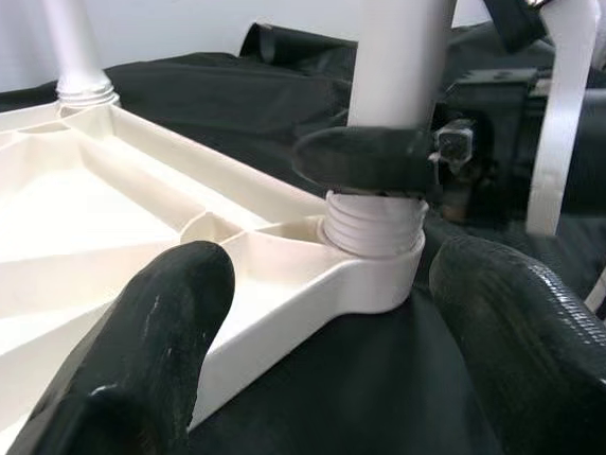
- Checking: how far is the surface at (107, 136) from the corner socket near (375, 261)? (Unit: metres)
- Approximately 0.275 meters.
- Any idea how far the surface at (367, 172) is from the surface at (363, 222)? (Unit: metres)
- Approximately 0.030 meters.
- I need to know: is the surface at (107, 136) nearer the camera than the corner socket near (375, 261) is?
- No.
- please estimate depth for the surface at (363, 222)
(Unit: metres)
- Approximately 0.197 meters.
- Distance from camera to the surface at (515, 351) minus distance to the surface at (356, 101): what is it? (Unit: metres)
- Approximately -0.124 meters.
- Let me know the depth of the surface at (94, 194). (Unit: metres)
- Approximately 0.284 meters.
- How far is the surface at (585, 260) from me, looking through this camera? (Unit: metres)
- Approximately 0.261 meters.
